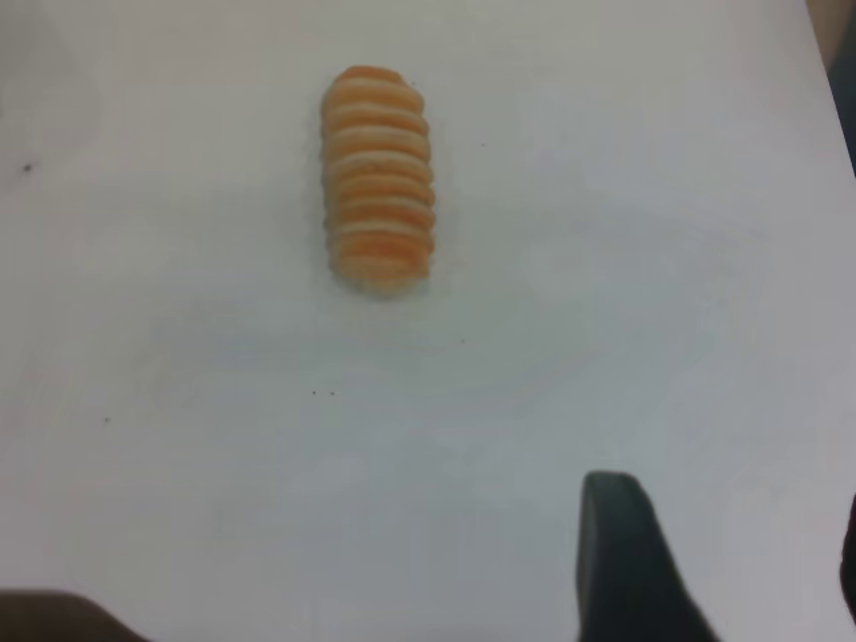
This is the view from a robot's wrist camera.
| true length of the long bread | 144 mm |
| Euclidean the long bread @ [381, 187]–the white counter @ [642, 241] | 166 mm |
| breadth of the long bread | 64 mm |
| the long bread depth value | 456 mm |
